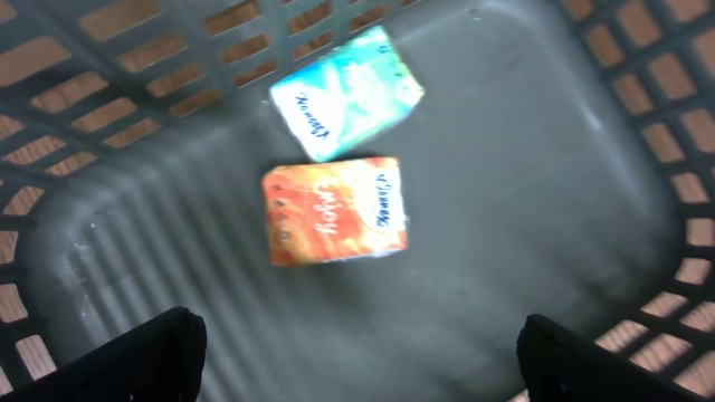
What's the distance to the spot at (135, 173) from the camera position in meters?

0.210

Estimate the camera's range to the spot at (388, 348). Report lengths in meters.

0.218

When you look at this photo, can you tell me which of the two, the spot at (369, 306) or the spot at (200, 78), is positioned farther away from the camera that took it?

spot at (369, 306)

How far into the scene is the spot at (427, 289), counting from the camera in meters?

0.224

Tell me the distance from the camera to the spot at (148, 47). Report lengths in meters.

0.145

